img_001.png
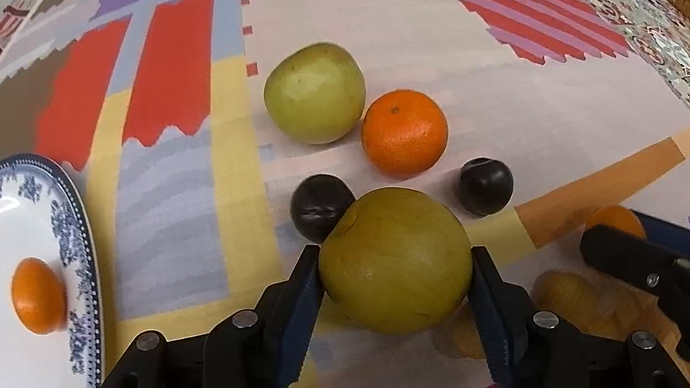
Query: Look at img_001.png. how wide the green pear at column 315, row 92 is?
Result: 4.7 cm
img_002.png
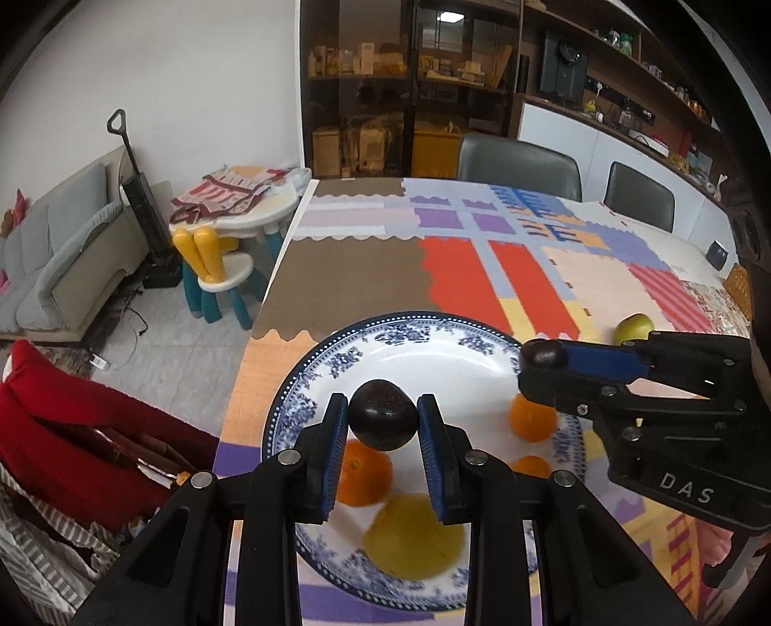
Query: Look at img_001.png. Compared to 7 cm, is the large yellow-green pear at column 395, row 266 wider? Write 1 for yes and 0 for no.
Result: 0
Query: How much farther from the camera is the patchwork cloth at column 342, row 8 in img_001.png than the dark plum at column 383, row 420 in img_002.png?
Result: 14.8 cm
